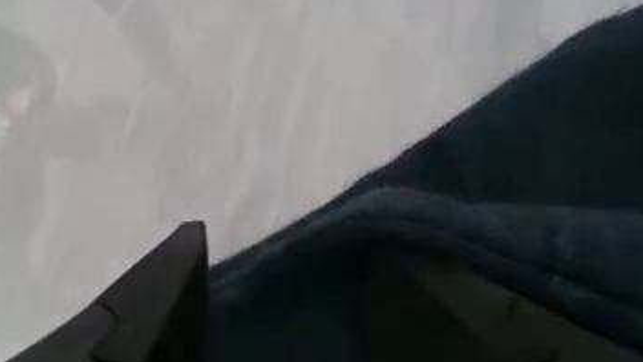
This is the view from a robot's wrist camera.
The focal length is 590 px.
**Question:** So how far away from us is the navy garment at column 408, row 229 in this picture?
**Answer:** That's 0.10 meters.

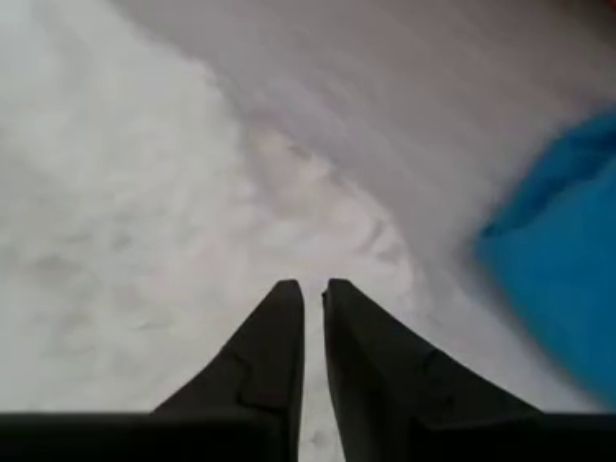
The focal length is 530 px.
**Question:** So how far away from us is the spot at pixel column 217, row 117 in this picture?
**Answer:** That's 0.27 meters.

